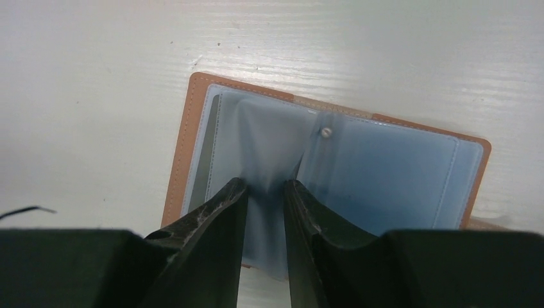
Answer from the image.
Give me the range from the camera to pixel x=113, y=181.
The camera is 173 millimetres from pixel x=113, y=181.
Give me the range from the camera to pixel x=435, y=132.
The camera is 143 millimetres from pixel x=435, y=132.
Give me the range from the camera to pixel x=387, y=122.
The camera is 147 millimetres from pixel x=387, y=122.
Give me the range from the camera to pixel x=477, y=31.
The camera is 139 millimetres from pixel x=477, y=31.
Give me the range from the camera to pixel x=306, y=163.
The camera is 154 millimetres from pixel x=306, y=163.
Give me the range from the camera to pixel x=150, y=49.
The camera is 162 millimetres from pixel x=150, y=49.
